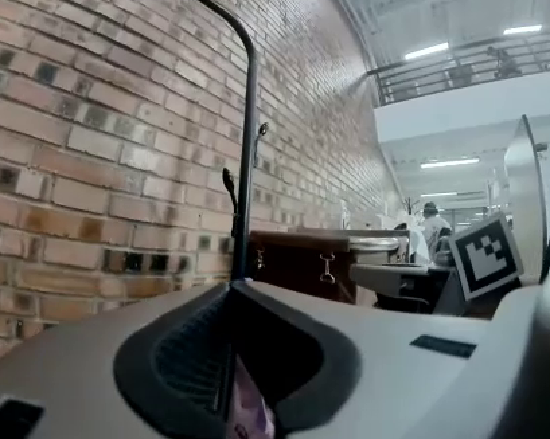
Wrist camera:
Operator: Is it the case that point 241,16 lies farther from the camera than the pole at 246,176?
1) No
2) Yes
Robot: 2) Yes
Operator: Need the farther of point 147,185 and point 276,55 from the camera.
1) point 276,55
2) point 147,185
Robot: 1) point 276,55
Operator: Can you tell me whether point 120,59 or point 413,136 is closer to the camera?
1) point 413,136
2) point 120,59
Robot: 2) point 120,59
